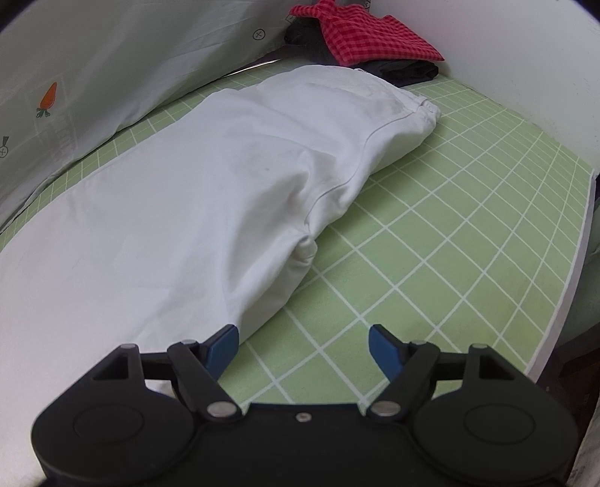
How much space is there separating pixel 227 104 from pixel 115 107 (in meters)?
0.264

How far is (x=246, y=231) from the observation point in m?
0.184

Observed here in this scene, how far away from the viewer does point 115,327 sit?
18.5 cm

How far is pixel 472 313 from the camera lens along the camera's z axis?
193mm

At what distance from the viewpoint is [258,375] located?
0.180m

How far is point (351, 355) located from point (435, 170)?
229 millimetres

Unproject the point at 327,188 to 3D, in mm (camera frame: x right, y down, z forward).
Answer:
(17, -59, 220)

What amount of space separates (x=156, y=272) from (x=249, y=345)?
0.098m

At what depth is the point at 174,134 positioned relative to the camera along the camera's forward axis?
321 millimetres

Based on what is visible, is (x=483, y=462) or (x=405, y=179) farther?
(x=405, y=179)

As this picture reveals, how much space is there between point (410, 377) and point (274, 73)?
23.03 inches

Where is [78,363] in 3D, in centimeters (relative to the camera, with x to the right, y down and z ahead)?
(-19.4, 8.7, 16.9)

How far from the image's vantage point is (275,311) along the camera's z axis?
0.195 m

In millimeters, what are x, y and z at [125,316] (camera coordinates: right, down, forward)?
(-146, 45, 189)

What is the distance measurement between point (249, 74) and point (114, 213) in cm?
41.7

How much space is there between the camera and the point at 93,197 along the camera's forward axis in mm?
272

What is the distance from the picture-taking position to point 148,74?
0.362 metres

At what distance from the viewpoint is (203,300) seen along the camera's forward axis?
187 mm

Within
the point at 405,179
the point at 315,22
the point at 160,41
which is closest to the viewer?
the point at 405,179

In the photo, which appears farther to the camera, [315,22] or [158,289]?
[315,22]

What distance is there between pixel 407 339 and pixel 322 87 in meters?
0.307

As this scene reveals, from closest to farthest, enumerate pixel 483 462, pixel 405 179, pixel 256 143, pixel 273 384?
pixel 483 462
pixel 273 384
pixel 256 143
pixel 405 179

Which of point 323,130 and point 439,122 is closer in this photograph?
point 323,130
